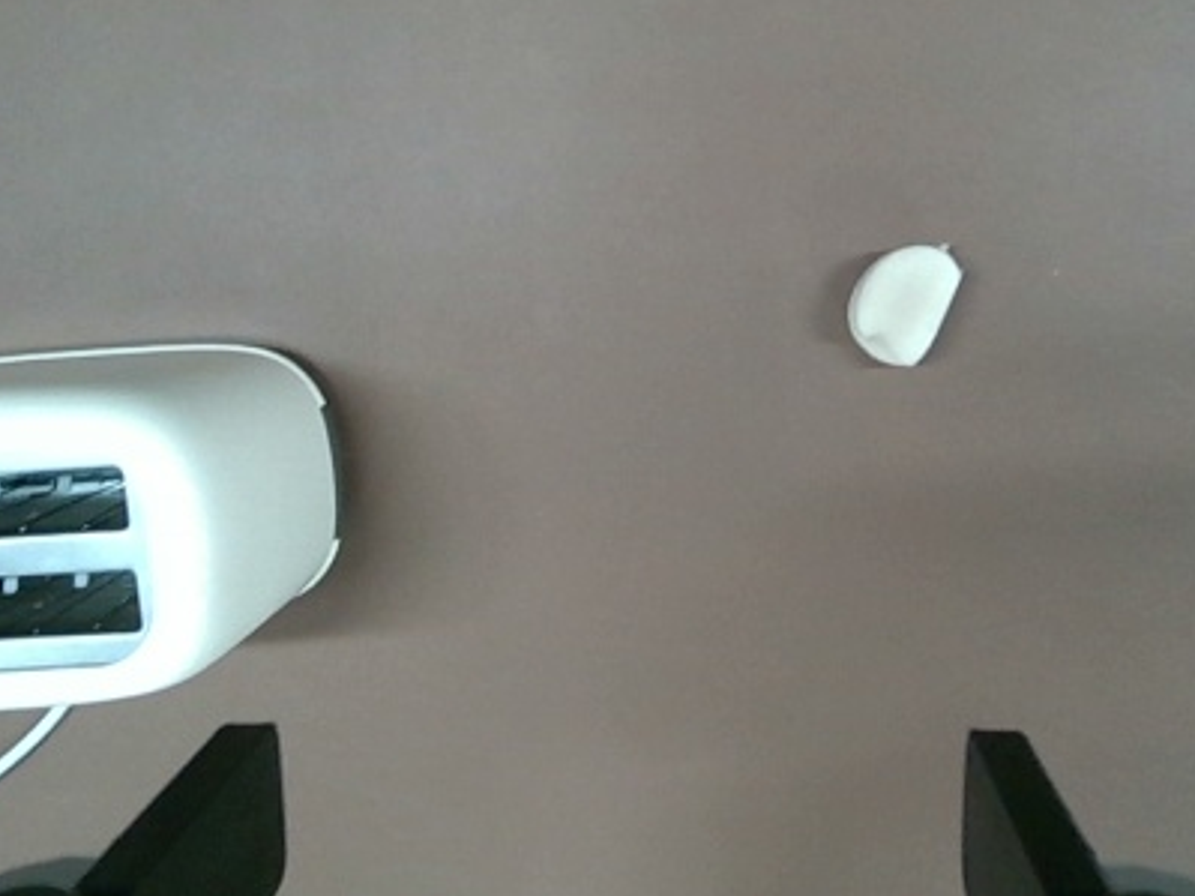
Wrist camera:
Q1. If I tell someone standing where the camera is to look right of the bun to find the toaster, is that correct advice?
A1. no

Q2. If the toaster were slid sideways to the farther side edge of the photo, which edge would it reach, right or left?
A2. right

